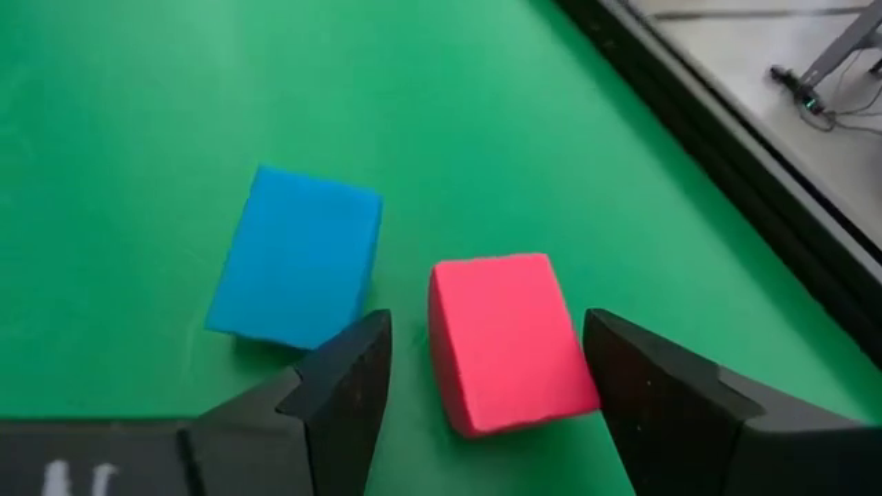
What's the camera's distance to the red block at pixel (509, 342)?
1. 44 mm
2. 95 mm
2

Where along the depth axis is the blue block at pixel (298, 258), counting from the camera?
1. 151 mm
2. 64 mm
3. 98 mm
3

Is the blue block at pixel (298, 258) more than 70 mm wide, edge to edge?
1. No
2. Yes
1

